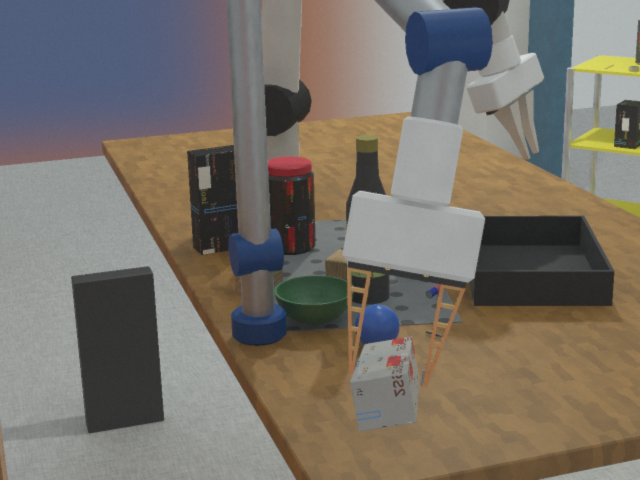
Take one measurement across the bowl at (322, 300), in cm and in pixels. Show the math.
Physical size ≈ 9.4 cm
Opposite edges: (276, 300), (347, 300)
Apparent size = 347 - 276 = 71 px
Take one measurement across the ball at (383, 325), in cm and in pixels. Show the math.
Physical size ≈ 4.7 cm
Opposite edges: (362, 325), (399, 325)
Apparent size = 399 - 362 = 37 px
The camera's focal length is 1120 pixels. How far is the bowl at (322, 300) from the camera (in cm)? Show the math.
Distance = focal length · physical size / apparent size = 1120 · 9.4 / 71 = 148.3 cm
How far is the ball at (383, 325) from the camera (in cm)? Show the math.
Distance = focal length · physical size / apparent size = 1120 · 4.7 / 37 = 142.3 cm
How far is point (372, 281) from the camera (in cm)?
155.0
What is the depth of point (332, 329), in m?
1.485
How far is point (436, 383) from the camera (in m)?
1.326
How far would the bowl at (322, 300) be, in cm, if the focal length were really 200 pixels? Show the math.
Distance = focal length · physical size / apparent size = 200 · 9.4 / 71 = 26.5 cm
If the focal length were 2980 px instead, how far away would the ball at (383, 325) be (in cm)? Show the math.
Distance = focal length · physical size / apparent size = 2980 · 4.7 / 37 = 378.5 cm
